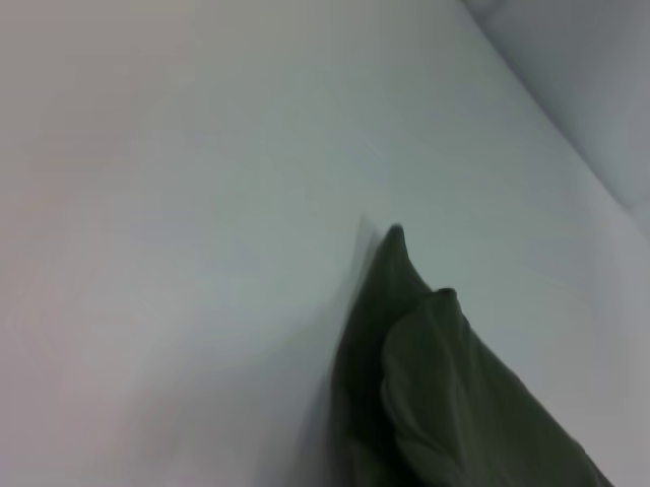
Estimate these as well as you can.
(1) closer one? point (159, 36) / point (334, 387)
Solution: point (334, 387)
(2) point (638, 164) or point (620, 438) nearer to camera
Solution: point (620, 438)
(3) How far does point (176, 209) lie from the point of view of this shot?
Solution: roughly 10.4 in
(4) Which of the two, point (587, 445) or point (236, 252), is further from the camera?
Solution: point (587, 445)
(5) What distance separates point (159, 36) from point (334, 387)?
Solution: roughly 7.8 in
